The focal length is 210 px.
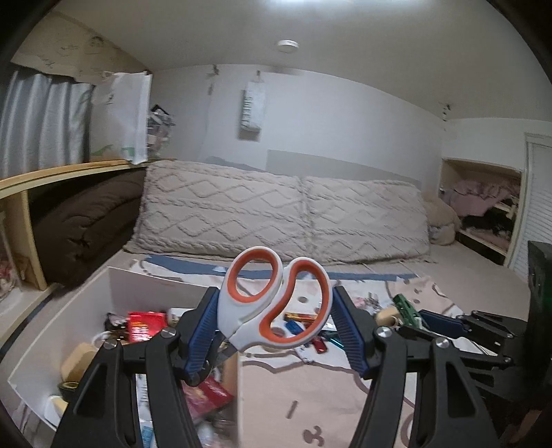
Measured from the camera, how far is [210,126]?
1092 mm

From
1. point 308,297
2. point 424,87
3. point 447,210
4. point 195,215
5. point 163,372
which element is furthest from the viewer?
point 447,210

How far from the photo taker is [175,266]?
0.537 metres

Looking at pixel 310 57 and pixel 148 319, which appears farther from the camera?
pixel 310 57

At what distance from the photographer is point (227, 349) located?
0.313ft

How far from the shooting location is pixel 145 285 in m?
0.318

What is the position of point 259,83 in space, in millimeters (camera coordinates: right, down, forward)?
(-75, -846, 945)

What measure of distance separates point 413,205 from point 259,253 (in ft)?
3.465

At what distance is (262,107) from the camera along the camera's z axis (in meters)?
0.996

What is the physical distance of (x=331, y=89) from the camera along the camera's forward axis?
105.5cm

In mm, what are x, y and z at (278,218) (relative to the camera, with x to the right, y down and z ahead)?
(18, -68, 775)

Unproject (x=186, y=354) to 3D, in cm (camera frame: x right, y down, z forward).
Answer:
(-3.2, 4.4, 6.6)

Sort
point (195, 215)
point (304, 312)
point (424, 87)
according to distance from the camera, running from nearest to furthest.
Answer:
point (304, 312) → point (195, 215) → point (424, 87)

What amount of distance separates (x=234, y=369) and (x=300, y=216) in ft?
2.172

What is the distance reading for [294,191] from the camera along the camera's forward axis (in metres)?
0.846

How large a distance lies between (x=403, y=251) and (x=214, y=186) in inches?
32.88

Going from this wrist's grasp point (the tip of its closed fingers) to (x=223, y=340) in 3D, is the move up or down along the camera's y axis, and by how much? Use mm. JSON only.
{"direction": "down", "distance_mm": 18}

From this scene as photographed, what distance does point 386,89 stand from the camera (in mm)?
1016

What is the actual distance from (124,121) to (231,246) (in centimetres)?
63.8

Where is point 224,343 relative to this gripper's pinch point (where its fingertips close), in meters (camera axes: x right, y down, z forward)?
(-0.024, 0.019, -0.034)

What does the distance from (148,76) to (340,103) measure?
3.551 feet

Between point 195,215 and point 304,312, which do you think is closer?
point 304,312

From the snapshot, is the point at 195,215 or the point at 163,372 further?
the point at 195,215

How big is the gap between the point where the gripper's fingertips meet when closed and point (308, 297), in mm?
409

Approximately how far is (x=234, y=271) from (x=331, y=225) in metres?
0.756

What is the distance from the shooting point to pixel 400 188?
91.3 cm

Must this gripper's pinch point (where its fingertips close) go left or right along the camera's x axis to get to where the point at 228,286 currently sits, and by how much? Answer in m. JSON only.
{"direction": "left", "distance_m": 0.024}
